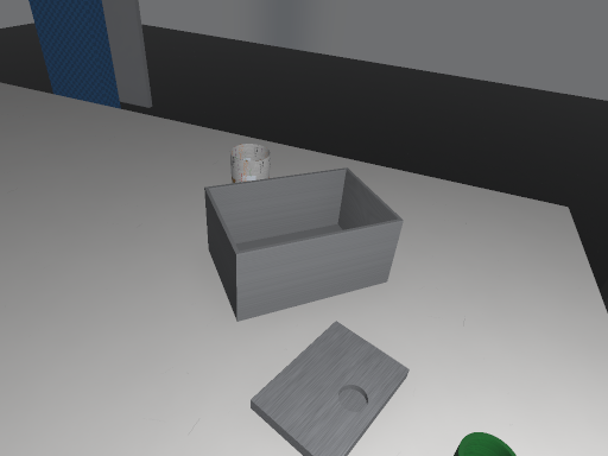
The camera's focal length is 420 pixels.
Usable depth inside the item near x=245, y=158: 66 mm
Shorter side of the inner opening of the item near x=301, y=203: 127 mm
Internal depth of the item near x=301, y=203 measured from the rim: 92 mm
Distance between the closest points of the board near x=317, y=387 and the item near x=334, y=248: 46 mm
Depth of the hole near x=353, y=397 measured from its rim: 7 mm
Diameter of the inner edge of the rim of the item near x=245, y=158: 61 mm
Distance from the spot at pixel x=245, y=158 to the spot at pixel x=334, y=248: 299 mm
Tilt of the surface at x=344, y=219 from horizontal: 90 deg
